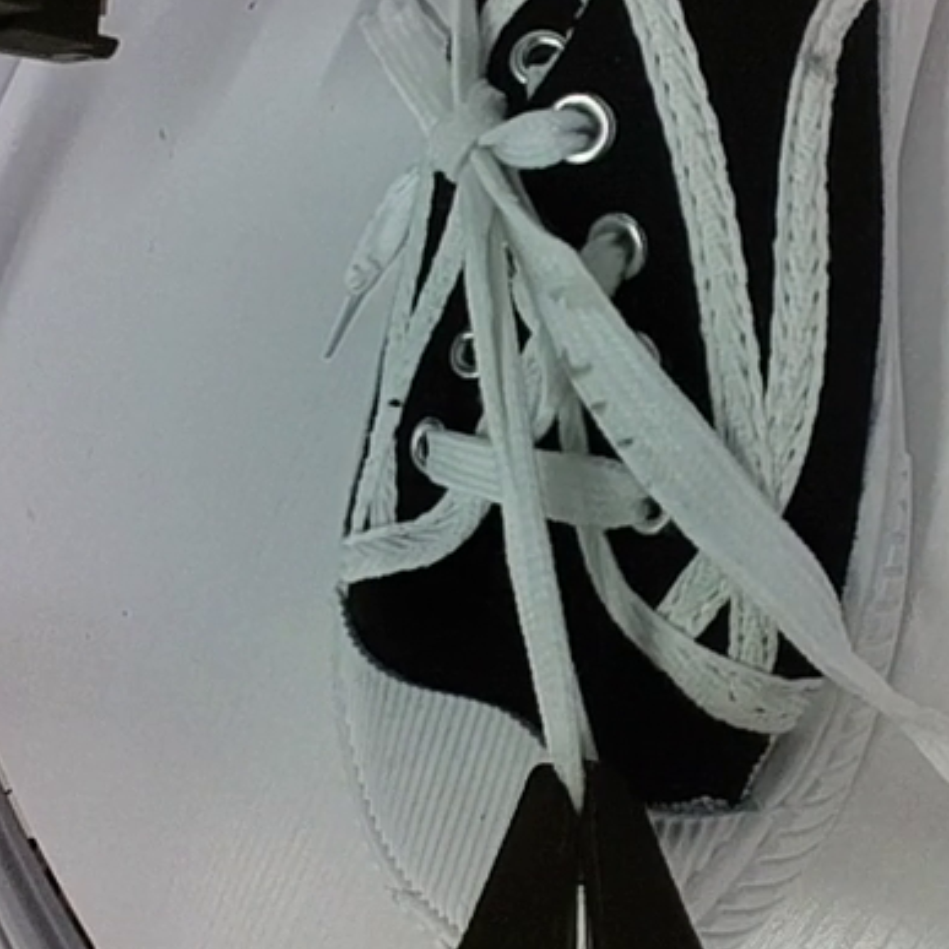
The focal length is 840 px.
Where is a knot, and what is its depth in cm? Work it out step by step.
Position in the image: (454, 136)
Edge pixels: (432, 167), (496, 90)
Size in the image = √((496 - 432)² + (167 - 90)²) = 100 px
True size ≈ 1.3 cm
Depth = focal length × true size / size in the image = 840 × 1.3 / 100 = 10.9 cm
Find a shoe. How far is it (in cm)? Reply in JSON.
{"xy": [631, 528], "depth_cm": 9.8}
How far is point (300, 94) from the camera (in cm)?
24.5
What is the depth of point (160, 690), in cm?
21.6
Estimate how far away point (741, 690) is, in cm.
9.2
